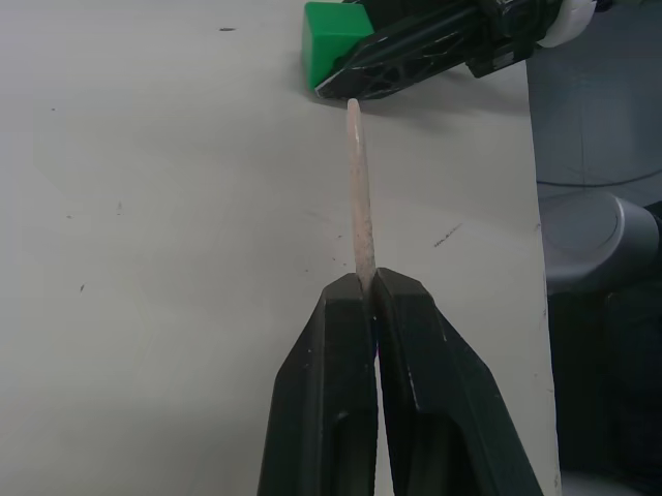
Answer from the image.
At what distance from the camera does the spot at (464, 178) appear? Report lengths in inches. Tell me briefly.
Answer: 7.4 inches.
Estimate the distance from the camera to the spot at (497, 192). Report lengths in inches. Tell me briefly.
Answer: The spot at (497, 192) sits about 7.4 inches away.
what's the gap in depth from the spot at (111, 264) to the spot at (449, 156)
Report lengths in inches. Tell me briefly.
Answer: It's 1.9 inches farther away.
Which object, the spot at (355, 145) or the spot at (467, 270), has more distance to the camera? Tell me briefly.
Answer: The spot at (467, 270).
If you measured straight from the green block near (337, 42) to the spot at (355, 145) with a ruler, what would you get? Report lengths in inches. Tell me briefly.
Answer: About 3.5 inches apart.
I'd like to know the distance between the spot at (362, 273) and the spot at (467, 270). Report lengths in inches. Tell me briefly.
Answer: It's about 3.3 inches.
